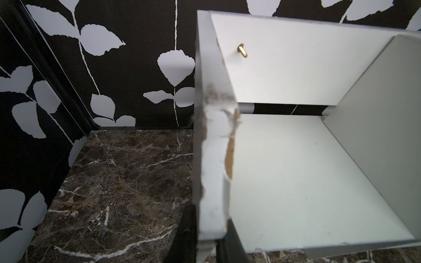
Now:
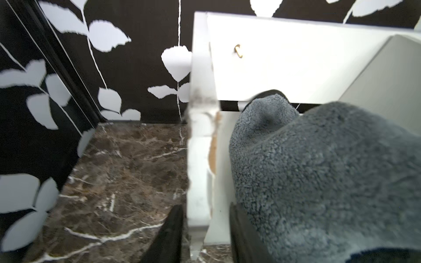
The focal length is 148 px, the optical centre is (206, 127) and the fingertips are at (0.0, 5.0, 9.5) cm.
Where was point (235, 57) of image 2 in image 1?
[239, 56]
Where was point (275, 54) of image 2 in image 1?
[280, 57]
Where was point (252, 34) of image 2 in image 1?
[257, 36]
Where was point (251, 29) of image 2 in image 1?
[255, 28]
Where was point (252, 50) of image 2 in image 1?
[256, 50]
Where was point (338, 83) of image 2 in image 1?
[340, 85]
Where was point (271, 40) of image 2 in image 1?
[276, 42]
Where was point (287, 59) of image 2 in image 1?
[292, 62]
